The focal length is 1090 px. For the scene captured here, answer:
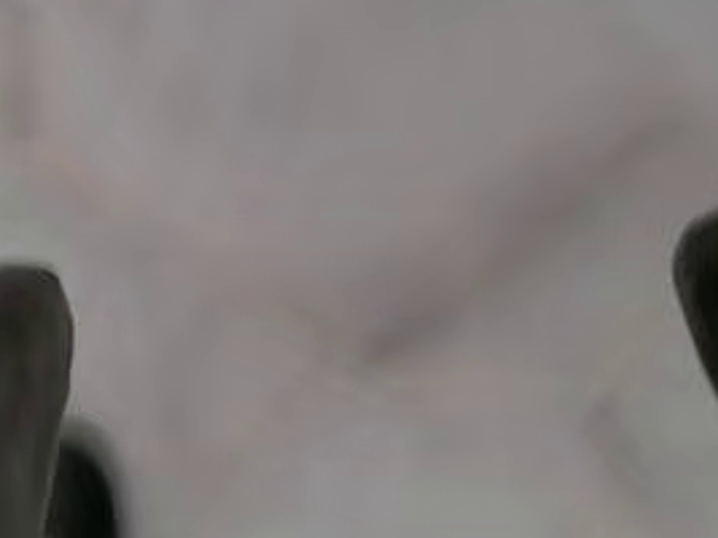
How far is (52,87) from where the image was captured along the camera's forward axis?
62.2 cm

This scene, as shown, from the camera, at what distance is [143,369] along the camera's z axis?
0.627 metres

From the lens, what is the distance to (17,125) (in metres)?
0.619

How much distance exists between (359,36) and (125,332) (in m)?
0.222

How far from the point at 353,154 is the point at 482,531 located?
0.765ft

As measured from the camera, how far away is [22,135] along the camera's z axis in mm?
619

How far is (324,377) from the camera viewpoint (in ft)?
2.106

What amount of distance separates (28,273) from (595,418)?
1.962 ft

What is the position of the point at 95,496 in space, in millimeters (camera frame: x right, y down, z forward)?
(-150, 129, 611)

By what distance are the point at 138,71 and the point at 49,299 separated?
1.827 ft

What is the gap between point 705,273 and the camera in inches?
4.03

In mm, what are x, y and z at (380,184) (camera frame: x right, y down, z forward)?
(12, -50, 648)

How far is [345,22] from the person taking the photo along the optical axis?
25.47 inches

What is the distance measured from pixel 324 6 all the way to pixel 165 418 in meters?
0.259

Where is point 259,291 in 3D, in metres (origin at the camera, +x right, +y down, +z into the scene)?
(-0.059, 0.013, 0.637)

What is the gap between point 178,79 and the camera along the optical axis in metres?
0.632

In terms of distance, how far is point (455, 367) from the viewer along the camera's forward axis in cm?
65.3

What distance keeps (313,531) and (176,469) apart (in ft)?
0.288
